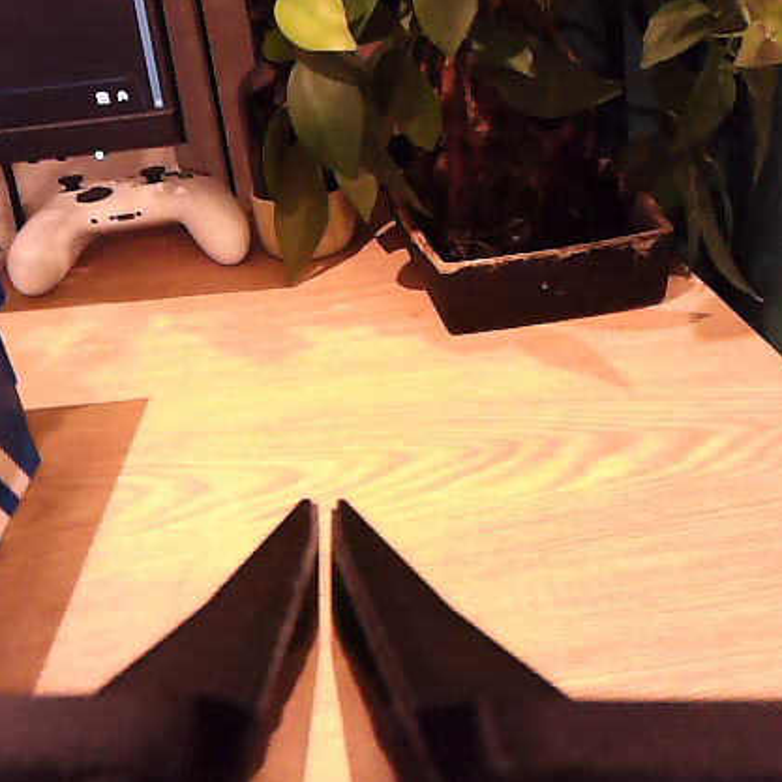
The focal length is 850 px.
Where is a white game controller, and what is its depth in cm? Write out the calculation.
Location: (45, 248)
Endpoints: (12, 242), (238, 206)
Apparent span = sqrt((238 - 12)**2 + (242 - 206)**2) = 229 px
Real span ~ 14.9 cm
Depth = focal length * real span / apparent span = 850 * 14.9 / 229 = 55.3 cm
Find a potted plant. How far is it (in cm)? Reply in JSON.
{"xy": [451, 40], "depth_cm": 35.8}
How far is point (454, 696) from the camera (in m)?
0.077
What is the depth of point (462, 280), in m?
0.432
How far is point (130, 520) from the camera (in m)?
0.356
